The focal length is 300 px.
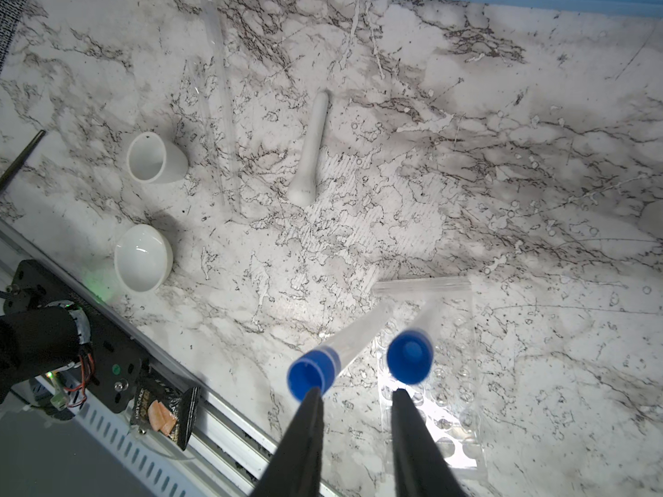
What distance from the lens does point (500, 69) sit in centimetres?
23.1

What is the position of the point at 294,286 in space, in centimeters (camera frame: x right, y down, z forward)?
(-3.4, 3.3, 29.4)

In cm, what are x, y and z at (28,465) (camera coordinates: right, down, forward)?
(-35.5, 24.0, 40.4)

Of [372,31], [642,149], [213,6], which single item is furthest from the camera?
[213,6]

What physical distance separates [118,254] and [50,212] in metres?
0.13

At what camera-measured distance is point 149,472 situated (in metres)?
0.35

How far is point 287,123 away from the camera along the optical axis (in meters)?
0.29

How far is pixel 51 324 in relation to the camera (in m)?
0.33

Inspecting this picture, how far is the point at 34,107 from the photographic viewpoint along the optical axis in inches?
15.31

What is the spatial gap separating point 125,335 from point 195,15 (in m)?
0.33

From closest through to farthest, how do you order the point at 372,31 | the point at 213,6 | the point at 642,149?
the point at 642,149 < the point at 372,31 < the point at 213,6

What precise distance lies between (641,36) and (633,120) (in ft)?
0.19

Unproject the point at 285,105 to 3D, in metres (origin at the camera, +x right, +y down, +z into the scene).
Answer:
(-0.043, -0.129, 0.290)

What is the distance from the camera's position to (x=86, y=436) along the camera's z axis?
0.38m

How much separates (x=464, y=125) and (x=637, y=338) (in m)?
0.20

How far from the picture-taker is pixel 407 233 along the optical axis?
25.9cm

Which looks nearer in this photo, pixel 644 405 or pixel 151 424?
pixel 644 405

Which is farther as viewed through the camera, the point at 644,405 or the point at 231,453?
the point at 231,453

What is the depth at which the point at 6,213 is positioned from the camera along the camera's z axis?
1.339 ft

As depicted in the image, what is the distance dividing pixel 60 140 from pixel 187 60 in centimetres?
18.6

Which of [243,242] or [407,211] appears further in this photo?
[243,242]

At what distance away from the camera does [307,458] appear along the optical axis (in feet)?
0.23

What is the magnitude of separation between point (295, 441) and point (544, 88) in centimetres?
28.2
